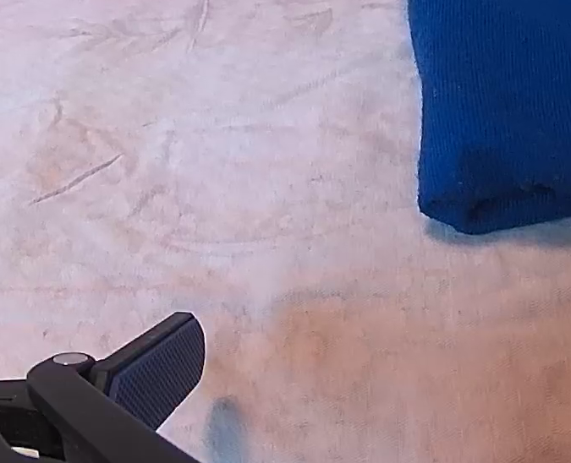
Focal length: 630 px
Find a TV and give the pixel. I don't see any TV in this image.
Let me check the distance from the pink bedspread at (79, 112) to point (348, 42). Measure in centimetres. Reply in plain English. Looks like 13.4 cm.
